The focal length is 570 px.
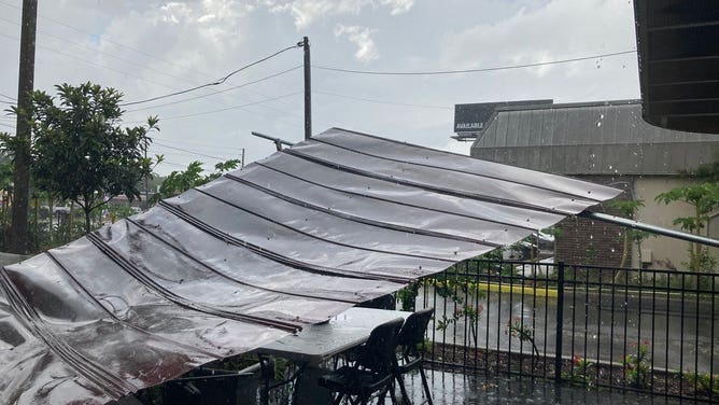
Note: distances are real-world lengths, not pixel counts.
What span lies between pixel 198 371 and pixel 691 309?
12599 millimetres

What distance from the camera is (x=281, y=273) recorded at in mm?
2945

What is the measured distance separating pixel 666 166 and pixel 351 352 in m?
13.0

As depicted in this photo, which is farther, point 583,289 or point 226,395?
point 583,289

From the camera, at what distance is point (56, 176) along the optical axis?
7.81 meters

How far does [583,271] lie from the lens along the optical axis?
52.2 ft

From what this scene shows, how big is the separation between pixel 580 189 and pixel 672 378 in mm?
4732

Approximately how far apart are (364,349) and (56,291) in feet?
8.08

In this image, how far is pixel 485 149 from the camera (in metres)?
17.6

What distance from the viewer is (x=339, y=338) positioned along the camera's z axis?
477 cm

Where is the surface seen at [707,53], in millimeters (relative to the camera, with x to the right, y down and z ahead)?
(2577, -1103, 4223)

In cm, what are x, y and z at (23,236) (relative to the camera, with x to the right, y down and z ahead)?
(-578, 58, 981)

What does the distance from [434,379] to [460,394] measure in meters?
0.63

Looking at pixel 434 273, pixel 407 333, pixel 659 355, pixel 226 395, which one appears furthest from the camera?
pixel 659 355

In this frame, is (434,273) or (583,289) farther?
(583,289)

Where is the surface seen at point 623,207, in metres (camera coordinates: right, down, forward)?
(6.74, 0.12, 14.55)

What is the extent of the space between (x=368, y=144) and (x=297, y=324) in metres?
2.83

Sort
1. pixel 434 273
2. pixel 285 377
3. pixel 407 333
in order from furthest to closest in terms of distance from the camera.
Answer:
pixel 285 377 → pixel 407 333 → pixel 434 273

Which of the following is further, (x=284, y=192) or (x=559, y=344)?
(x=559, y=344)

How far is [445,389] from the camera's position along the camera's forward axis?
6457 mm

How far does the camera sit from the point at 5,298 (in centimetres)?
266

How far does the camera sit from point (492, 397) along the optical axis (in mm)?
6164

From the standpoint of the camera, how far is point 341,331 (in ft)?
16.8
